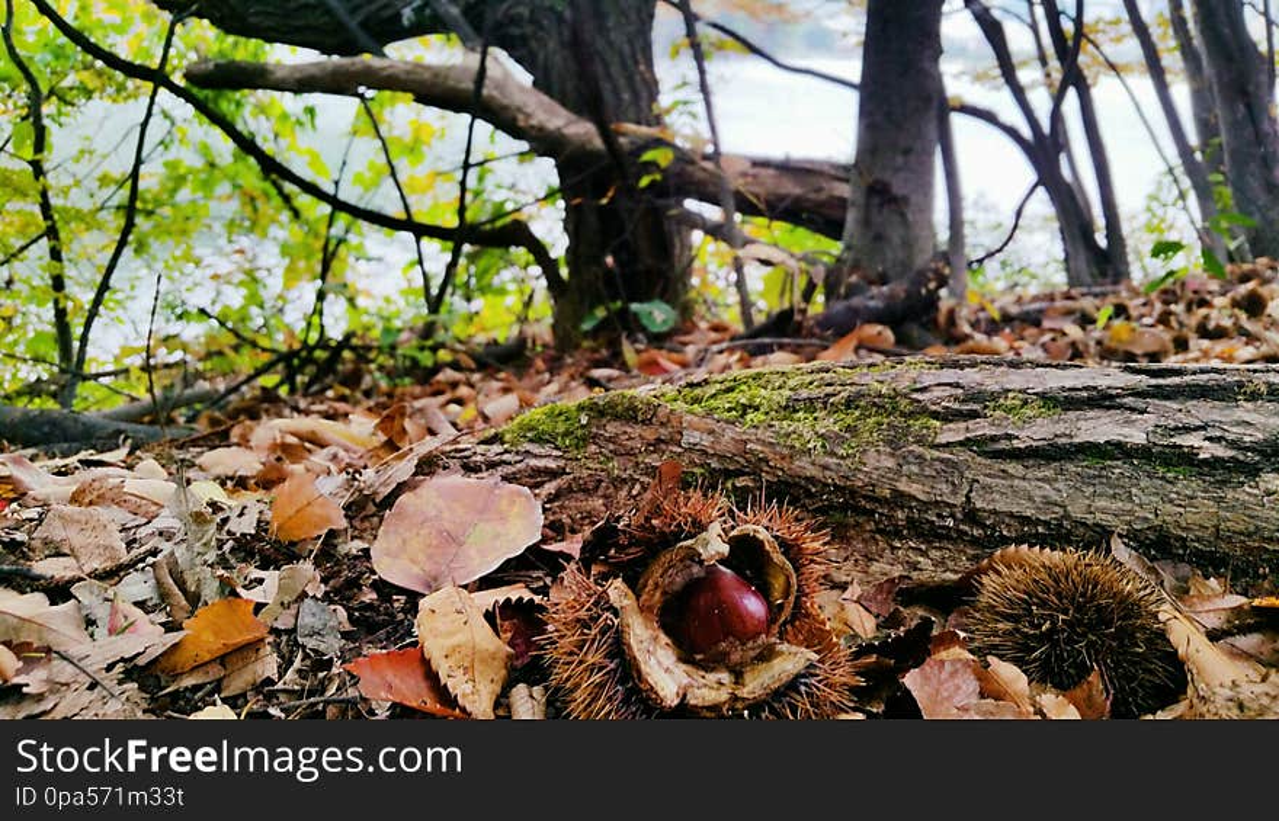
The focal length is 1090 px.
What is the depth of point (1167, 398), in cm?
37.7
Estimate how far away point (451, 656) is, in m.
0.308
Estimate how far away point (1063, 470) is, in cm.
36.5
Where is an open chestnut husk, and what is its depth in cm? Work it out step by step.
Position in the image: (699, 619)
Endpoints: (548, 625), (824, 616)
Size in the image = √((824 − 548)² + (625 − 616)²) = 276 px
Actual size ≈ 7.5 cm
Depth = focal length × actual size / size in the image = 1090 × 7.5 / 276 = 29.6 cm
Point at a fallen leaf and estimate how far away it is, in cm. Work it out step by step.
Position in the image: (454, 532)
Endpoints: (371, 557), (539, 504)
Size in the image = √((539 − 371)² + (557 − 504)²) = 176 px
Actual size ≈ 5.7 cm
Depth = focal length × actual size / size in the image = 1090 × 5.7 / 176 = 35.3 cm
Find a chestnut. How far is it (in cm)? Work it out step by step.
Position in the image: (715, 612)
Endpoints: (664, 625), (765, 599)
Size in the image = √((765 − 664)² + (625 − 599)²) = 104 px
Actual size ≈ 2.8 cm
Depth = focal length × actual size / size in the image = 1090 × 2.8 / 104 = 29.3 cm
